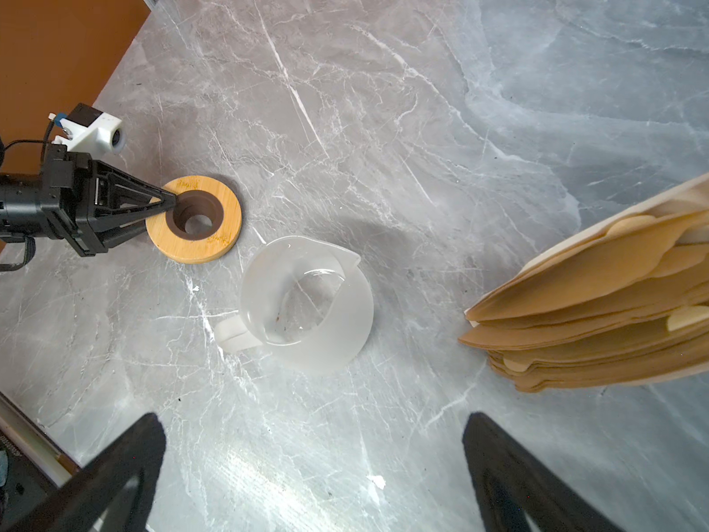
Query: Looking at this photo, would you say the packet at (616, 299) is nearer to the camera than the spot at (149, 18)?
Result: Yep
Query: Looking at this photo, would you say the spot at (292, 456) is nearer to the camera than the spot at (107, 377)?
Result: Yep
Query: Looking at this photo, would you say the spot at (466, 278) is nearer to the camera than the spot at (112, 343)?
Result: Yep
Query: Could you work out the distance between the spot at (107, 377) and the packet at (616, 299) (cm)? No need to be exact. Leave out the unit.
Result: 45
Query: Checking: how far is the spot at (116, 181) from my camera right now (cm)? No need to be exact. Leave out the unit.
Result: 28
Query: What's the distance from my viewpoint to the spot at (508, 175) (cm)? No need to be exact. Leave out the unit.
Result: 29
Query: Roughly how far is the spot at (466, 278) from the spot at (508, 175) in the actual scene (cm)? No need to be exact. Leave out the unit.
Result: 10
